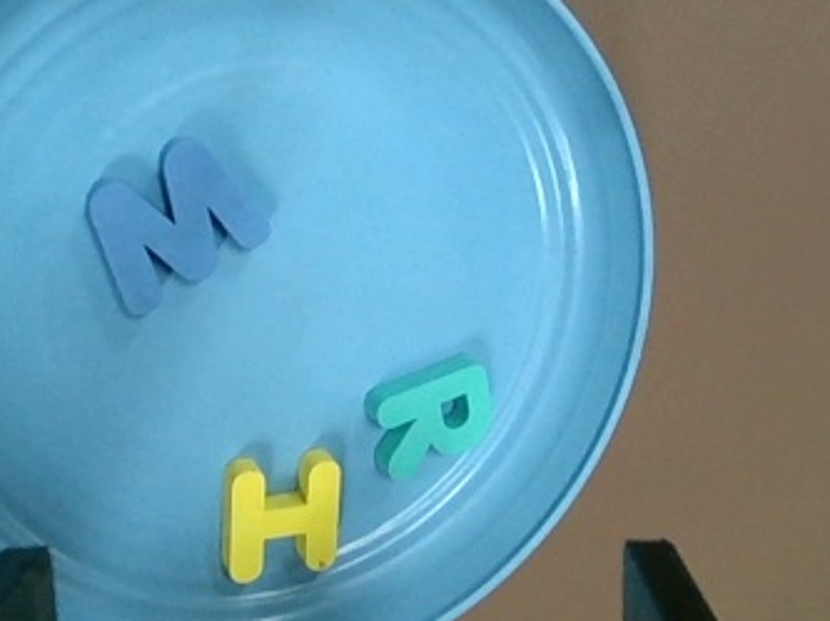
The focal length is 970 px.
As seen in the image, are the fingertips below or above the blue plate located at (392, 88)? below
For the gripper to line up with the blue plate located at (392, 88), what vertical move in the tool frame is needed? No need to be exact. 8 cm up
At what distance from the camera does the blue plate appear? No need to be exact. ~25 cm
